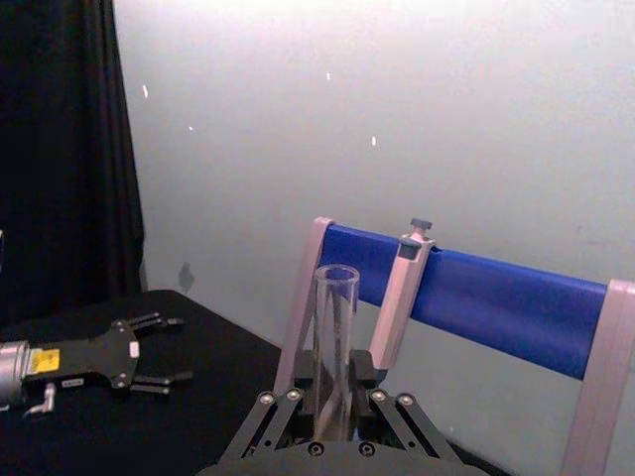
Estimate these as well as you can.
The surface at (65, 308) from the surface at (169, 417), distance?
[A] 62.8 cm
[B] 29.1 cm
A
distance camera the surface at (169, 417)
[A] 34.0 cm
[B] 50.4 cm
B
For the surface at (65, 308) and the surface at (336, 32), whose distance to the camera is larger?
[A] the surface at (65, 308)
[B] the surface at (336, 32)
A
How far off is the surface at (420, 49) from whoever took this picture?
[A] 43.4 cm
[B] 79.9 cm
A
